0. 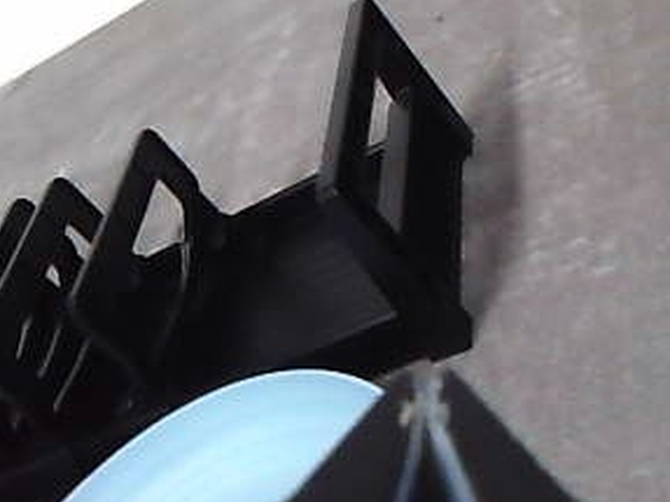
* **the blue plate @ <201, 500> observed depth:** 14.1in.
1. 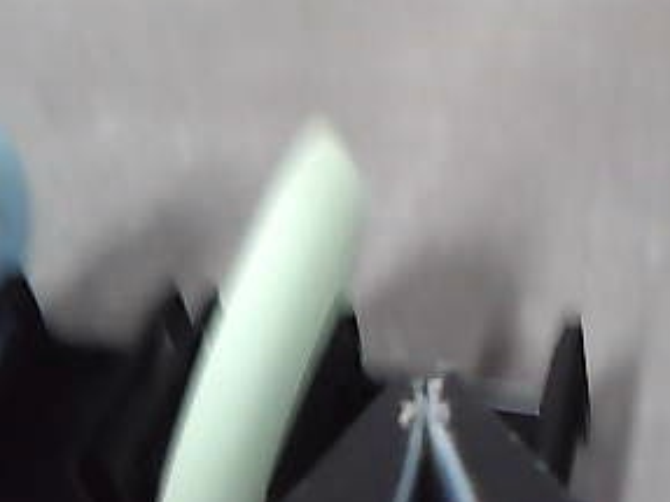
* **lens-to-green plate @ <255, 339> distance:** 14.6in.
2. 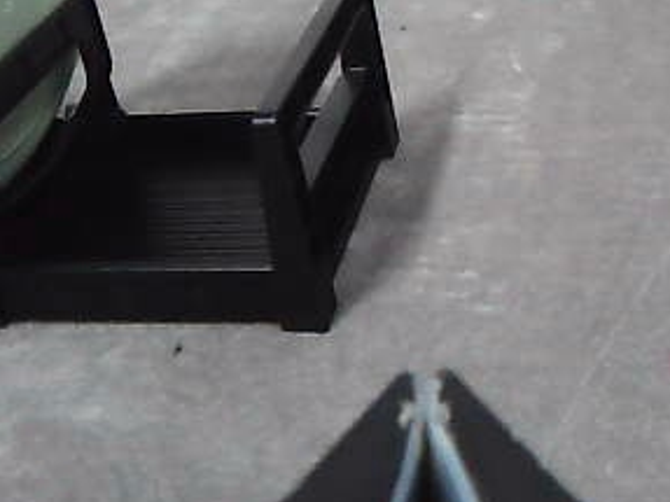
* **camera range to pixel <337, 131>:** 14.4in.
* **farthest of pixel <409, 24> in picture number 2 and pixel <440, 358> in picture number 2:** Pixel <409, 24> in picture number 2.
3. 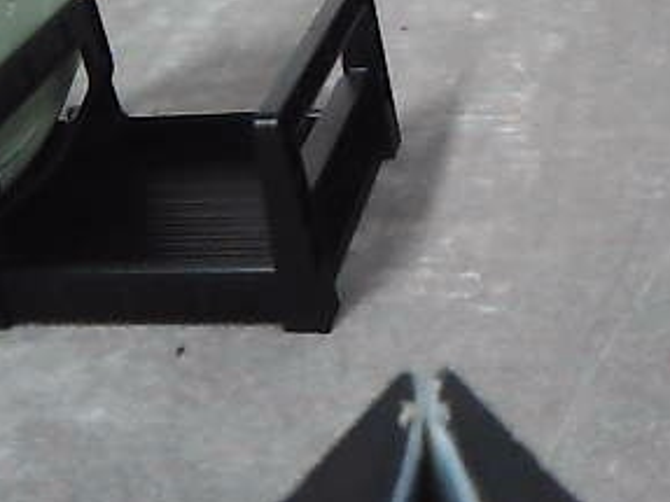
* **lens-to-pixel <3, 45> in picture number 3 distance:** 14.5in.
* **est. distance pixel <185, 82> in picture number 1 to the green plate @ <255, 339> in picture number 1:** 18.2in.
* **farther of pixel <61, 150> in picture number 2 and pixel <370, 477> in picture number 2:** Pixel <61, 150> in picture number 2.
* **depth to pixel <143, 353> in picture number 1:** 20.1in.
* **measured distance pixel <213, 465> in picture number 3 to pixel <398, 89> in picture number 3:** 8.7in.
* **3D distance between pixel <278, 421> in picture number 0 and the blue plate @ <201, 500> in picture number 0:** 1.5in.
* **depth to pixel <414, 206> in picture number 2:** 15.3in.
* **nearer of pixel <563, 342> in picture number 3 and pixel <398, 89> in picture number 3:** Pixel <563, 342> in picture number 3.
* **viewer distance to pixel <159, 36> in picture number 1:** 33.3in.
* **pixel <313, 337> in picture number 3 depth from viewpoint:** 13.4in.
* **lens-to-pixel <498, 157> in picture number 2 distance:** 16.0in.
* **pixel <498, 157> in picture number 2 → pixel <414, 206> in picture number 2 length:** 1.7in.
